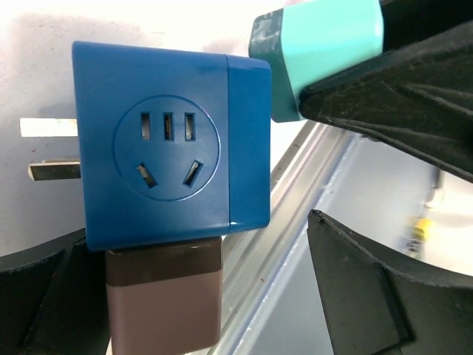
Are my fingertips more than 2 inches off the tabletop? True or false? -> false
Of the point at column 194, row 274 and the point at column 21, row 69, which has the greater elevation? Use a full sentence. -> Of the point at column 194, row 274 and the point at column 21, row 69, the point at column 194, row 274 is higher.
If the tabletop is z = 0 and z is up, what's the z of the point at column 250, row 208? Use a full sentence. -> The point at column 250, row 208 is 3.0 inches above the tabletop.
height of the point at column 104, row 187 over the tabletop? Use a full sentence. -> Relative to the tabletop, the height of the point at column 104, row 187 is 2.3 inches.
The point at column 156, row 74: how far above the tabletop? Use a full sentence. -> Relative to the tabletop, the height of the point at column 156, row 74 is 2.5 inches.
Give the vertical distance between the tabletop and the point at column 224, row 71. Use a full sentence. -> Measured up from the tabletop, the point at column 224, row 71 is at 2.8 inches.
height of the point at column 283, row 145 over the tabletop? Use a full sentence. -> The point at column 283, row 145 is 0.0 inches above the tabletop.
